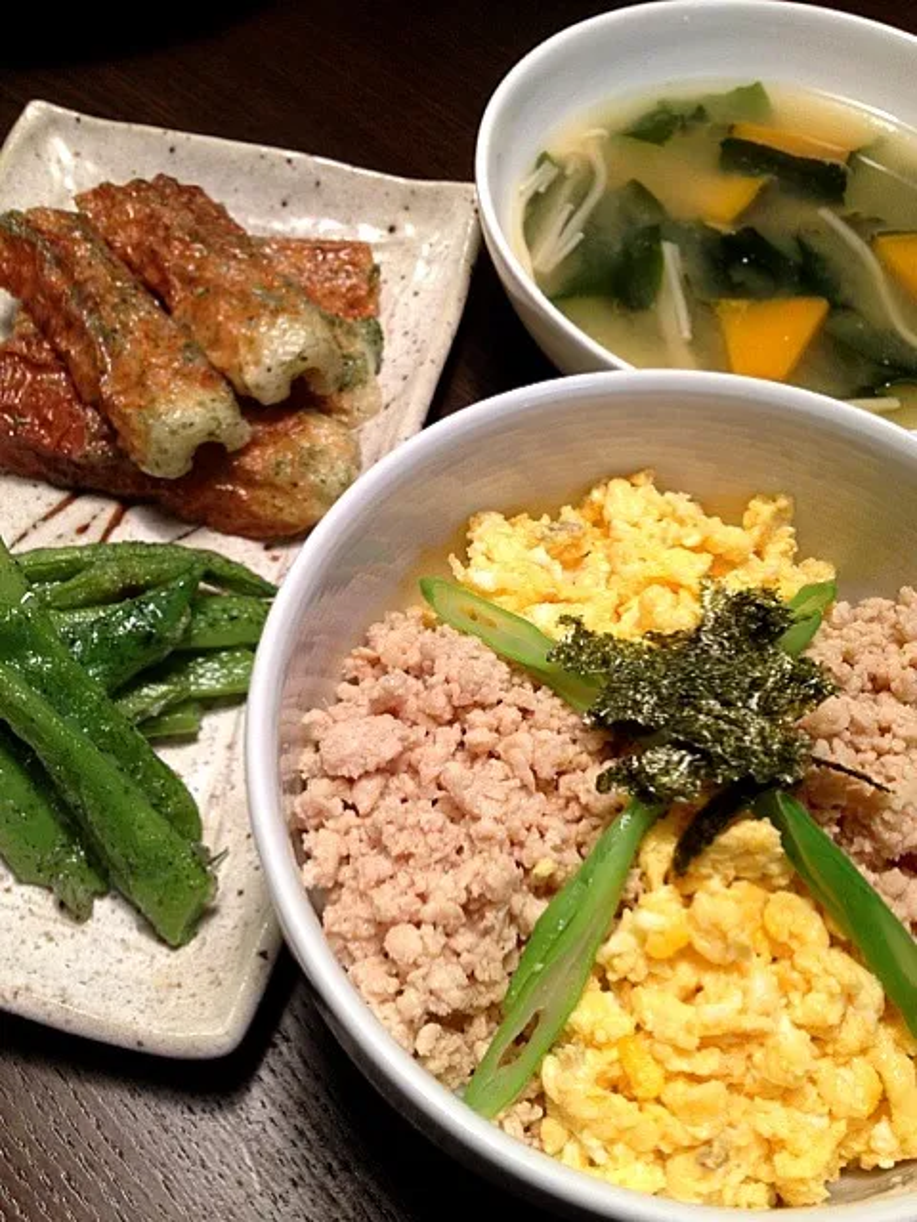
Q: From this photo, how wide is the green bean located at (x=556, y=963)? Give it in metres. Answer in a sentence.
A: The green bean located at (x=556, y=963) is approximately 0.010 m in width.
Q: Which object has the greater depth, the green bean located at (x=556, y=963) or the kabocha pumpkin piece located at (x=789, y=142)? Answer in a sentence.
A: Comparing how far the green bean located at (x=556, y=963) and the kabocha pumpkin piece located at (x=789, y=142) are from the camera, the farther is the kabocha pumpkin piece.
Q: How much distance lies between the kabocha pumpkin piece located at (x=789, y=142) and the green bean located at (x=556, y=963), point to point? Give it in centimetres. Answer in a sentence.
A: A straight line from the kabocha pumpkin piece located at (x=789, y=142) to the green bean located at (x=556, y=963) would be 24.9 cm long.
